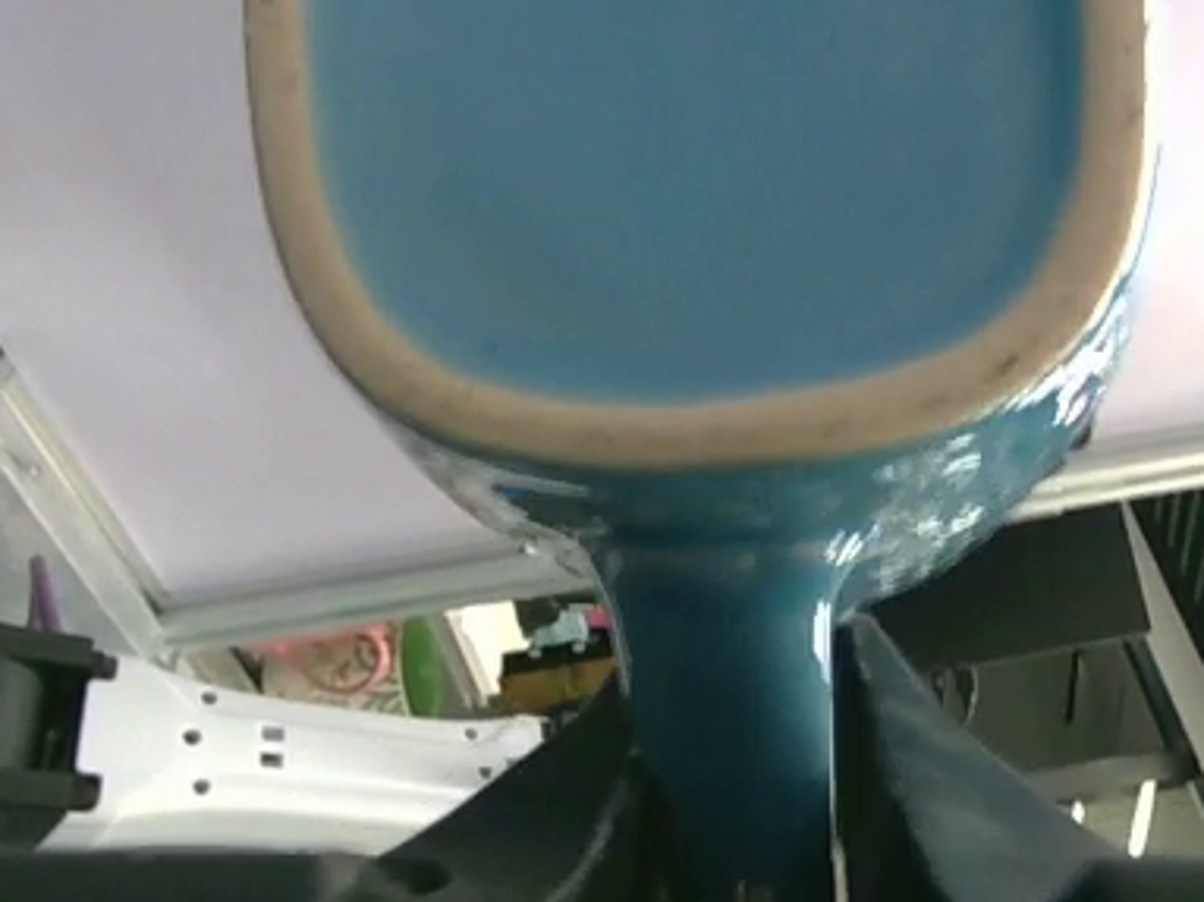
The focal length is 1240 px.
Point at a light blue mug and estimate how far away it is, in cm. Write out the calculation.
Position in the image: (699, 77)
Endpoints: (331, 356), (1114, 356)
Size in pixels = 1114 - 331 = 783 px
Physical size ≈ 5.5 cm
Distance = focal length * physical size / size in pixels = 1240 * 5.5 / 783 = 8.7 cm
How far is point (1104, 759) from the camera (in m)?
4.592
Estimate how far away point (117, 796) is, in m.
0.421
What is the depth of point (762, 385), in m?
0.082
